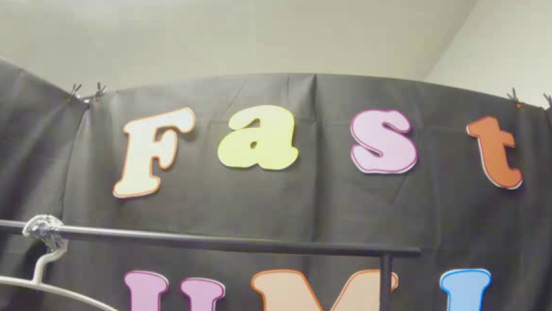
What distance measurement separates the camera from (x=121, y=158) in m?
0.996

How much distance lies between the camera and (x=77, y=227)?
0.300m

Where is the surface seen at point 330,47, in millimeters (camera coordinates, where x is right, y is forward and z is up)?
(398, 2065, 908)

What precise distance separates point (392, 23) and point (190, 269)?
224.6 centimetres

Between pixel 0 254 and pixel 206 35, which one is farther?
pixel 206 35

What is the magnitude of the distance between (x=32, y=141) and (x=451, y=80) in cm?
257.7

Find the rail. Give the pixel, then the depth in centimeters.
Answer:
(203, 240), 34.2 centimeters

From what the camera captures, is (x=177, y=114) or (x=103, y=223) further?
(x=177, y=114)

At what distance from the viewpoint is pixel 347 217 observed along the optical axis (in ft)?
2.470

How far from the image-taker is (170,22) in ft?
5.325

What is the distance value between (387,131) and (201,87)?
0.716 meters

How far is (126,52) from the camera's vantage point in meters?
1.681

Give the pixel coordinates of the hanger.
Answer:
(12, 278)

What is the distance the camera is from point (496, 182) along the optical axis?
739 mm

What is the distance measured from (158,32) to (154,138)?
1.074 metres

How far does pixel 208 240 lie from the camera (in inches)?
13.53

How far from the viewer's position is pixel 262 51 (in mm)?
1823

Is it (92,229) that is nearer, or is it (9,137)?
(92,229)

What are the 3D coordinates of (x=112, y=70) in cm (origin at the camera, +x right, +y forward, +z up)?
(-92.2, 156.2, 63.8)
